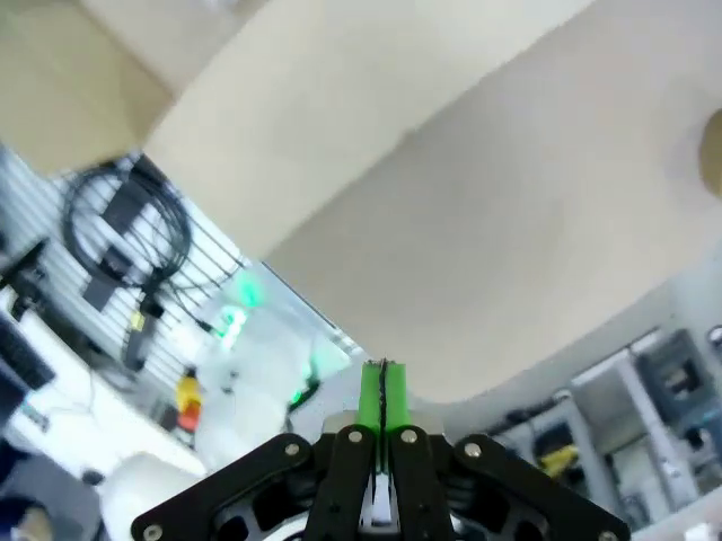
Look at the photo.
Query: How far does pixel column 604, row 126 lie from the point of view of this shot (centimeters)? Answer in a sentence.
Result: Measured from the camera, pixel column 604, row 126 is 32.0 centimeters away.
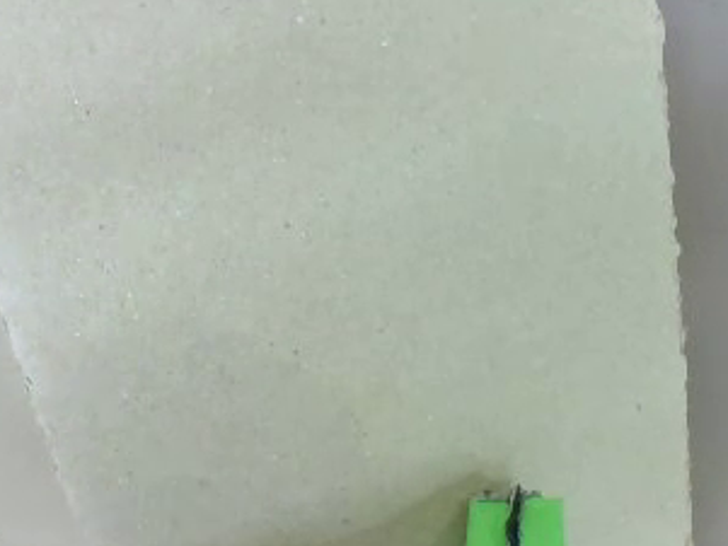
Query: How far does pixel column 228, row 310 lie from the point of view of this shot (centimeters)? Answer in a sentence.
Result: Measured from the camera, pixel column 228, row 310 is 12.5 centimeters away.
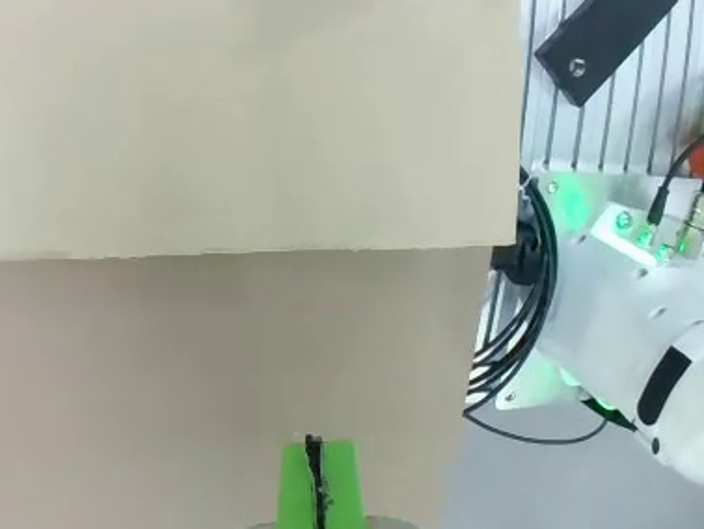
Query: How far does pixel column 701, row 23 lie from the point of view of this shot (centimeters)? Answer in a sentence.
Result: Measured from the camera, pixel column 701, row 23 is 55.9 centimeters away.
